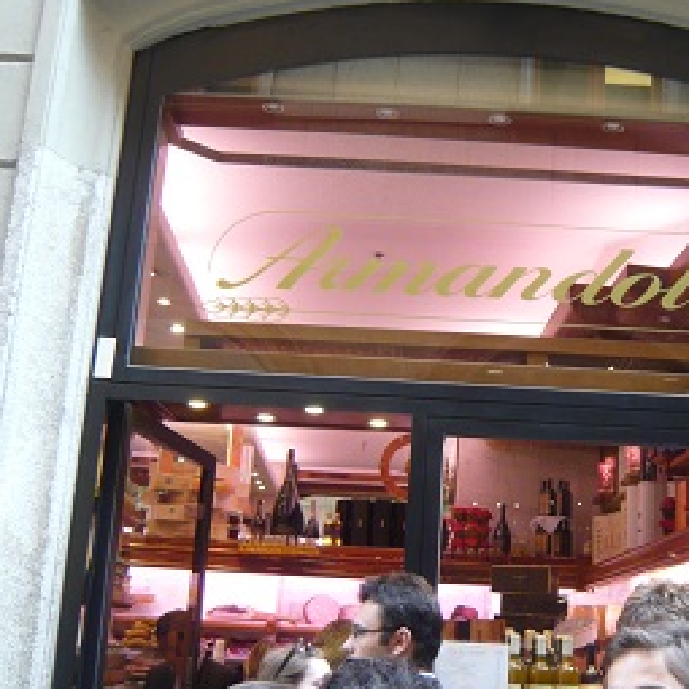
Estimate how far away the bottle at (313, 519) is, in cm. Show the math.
Endpoints: (313, 498), (312, 539)
Physical span ≈ 29.8 cm
Span in the image = √((313 - 312)² + (539 - 498)²) = 41 px
Focal length ≈ 1050 px
Depth = focal length × physical span / span in the image = 1050 × 29.8 / 41 = 763.2 cm
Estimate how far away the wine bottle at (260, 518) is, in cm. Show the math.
Endpoints: (261, 497), (258, 538)
Physical span ≈ 29.5 cm
Span in the image = √((261 - 258)² + (538 - 497)²) = 41 px
Depth = focal length × physical span / span in the image = 1050 × 29.5 / 41 = 755.5 cm
